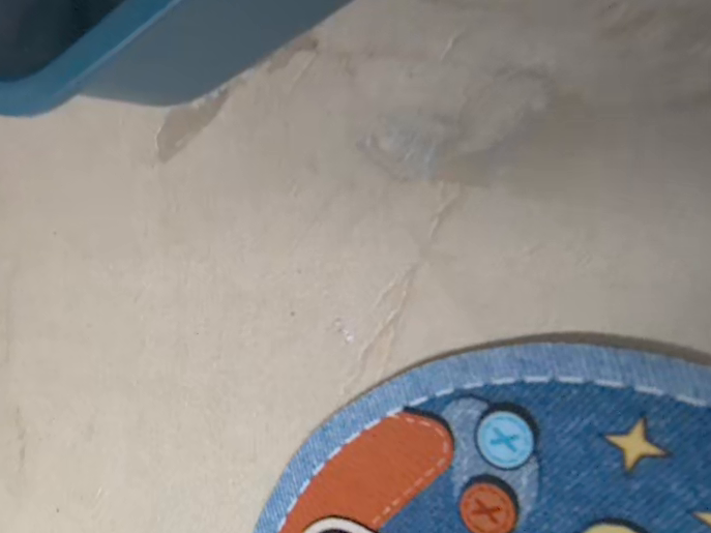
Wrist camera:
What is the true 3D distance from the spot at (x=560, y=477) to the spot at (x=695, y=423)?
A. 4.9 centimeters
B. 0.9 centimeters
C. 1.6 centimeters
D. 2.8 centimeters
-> D.
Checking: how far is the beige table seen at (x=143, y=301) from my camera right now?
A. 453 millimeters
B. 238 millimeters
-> B.
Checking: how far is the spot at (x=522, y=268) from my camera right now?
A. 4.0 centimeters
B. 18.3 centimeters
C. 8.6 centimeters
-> B.
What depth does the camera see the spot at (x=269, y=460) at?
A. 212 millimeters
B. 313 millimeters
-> A.
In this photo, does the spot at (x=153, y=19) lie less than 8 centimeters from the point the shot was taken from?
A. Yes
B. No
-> B.
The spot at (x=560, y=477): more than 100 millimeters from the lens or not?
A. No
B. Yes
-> B.
